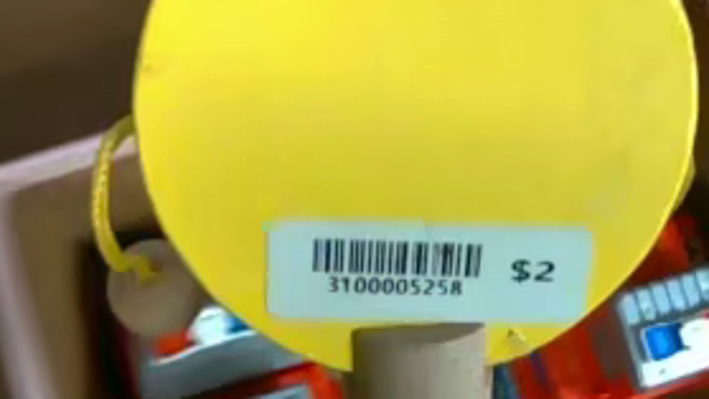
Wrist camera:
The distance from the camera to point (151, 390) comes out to 20.2cm.
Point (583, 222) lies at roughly 7.4cm from the camera.
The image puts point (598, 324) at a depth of 21.0cm.
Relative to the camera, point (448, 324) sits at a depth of 7.7cm.
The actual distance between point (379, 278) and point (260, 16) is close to 2.5cm.
